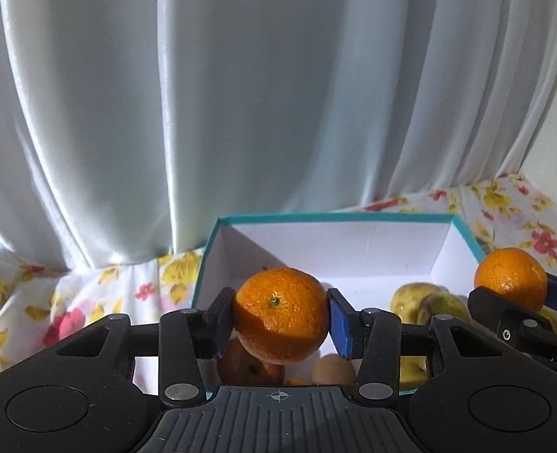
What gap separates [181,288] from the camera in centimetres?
42.1

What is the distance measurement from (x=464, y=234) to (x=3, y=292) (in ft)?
1.962

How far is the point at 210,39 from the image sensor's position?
0.284 meters

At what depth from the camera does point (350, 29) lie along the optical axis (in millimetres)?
333

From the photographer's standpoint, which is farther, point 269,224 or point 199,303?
point 269,224

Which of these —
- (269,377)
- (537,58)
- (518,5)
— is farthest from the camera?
(537,58)

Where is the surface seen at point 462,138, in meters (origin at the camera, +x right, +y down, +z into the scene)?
(0.315, -0.147, 0.485)

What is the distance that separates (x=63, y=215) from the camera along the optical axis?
1.249ft

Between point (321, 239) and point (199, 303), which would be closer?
point (199, 303)

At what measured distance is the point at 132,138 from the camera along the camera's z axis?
1.105 feet

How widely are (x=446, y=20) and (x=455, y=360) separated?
0.448 m

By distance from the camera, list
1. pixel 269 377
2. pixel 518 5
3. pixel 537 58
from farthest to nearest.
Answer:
pixel 537 58 > pixel 518 5 > pixel 269 377

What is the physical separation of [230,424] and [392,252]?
0.376 m

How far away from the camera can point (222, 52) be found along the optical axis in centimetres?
30.0

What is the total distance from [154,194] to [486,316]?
14.83 inches

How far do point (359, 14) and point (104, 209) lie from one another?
0.391 meters

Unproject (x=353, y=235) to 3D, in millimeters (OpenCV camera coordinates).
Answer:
(88, 11, 380)

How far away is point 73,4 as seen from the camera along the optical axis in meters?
0.213

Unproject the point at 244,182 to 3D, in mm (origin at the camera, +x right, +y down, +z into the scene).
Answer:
(-44, -58, 431)

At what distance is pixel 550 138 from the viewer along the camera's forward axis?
505mm

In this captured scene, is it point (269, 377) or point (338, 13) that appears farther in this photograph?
point (338, 13)

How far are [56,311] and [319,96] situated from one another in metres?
0.459

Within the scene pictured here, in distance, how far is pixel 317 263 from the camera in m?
0.410
